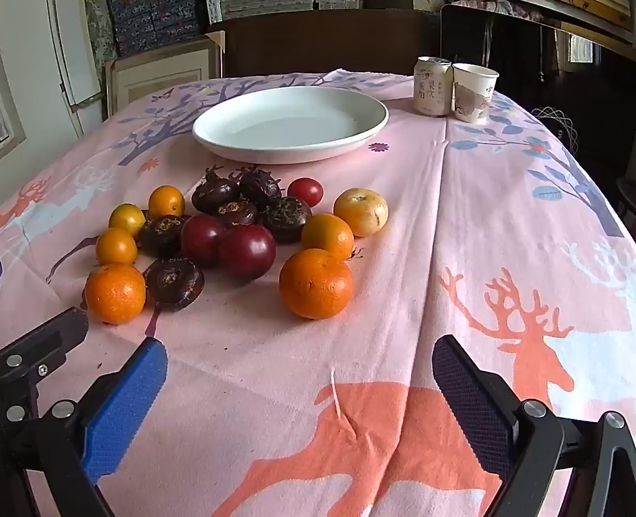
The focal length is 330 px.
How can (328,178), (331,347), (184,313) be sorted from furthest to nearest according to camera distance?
1. (328,178)
2. (184,313)
3. (331,347)

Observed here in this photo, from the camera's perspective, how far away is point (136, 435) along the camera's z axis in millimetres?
147

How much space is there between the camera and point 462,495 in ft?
0.391

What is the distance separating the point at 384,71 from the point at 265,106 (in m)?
0.863

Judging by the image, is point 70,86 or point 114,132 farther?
point 70,86

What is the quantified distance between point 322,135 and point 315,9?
1.014 m

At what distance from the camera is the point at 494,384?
0.259 feet

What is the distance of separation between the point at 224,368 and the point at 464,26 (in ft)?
4.090

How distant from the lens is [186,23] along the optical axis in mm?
1146

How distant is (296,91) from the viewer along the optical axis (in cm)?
49.3

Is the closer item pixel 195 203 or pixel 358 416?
pixel 358 416

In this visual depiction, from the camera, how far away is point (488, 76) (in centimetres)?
38.1

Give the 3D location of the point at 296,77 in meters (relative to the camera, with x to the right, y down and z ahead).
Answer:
(-0.042, -0.386, 0.634)

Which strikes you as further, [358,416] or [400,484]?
[358,416]

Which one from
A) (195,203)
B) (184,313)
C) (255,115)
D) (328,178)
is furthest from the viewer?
(255,115)

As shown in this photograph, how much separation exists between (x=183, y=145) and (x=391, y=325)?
0.385m

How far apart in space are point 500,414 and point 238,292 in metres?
0.194

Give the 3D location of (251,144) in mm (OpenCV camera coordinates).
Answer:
(-84, -145, 400)

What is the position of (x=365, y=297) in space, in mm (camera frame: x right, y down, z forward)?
(32, 26, 220)

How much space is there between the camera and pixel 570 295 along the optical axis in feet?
0.663

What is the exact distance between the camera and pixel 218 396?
16.9cm

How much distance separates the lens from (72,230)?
0.302 meters

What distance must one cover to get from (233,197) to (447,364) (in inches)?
9.36
